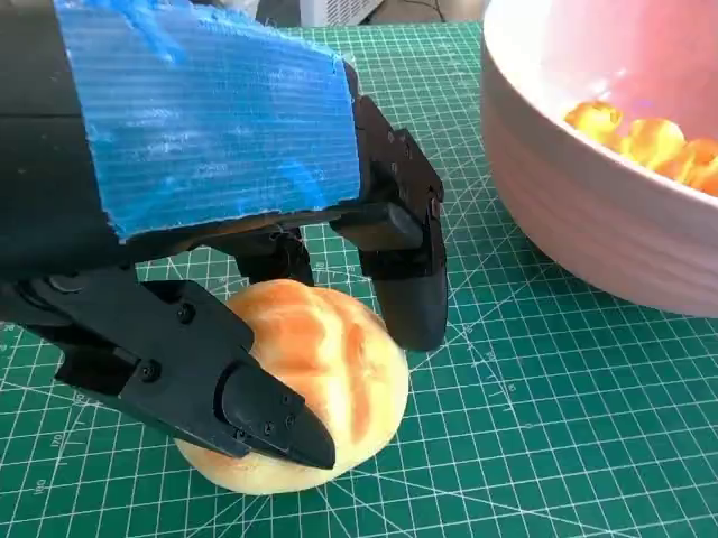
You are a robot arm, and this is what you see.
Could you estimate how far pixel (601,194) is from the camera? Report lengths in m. Pixel (601,194) is at a depth of 0.133 meters.
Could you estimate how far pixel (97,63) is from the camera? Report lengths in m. Pixel (97,63) is at a depth of 0.051 meters.
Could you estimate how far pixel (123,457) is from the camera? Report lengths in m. Pixel (123,457) is at a depth of 0.159 meters.
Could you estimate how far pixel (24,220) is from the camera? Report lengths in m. Pixel (24,220) is at a depth of 0.050 meters.
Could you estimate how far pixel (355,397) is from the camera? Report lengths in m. Pixel (355,397) is at a depth of 0.130 meters.
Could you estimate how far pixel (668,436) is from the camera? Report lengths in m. Pixel (668,436) is at a depth of 0.169 meters.
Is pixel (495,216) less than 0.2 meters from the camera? no
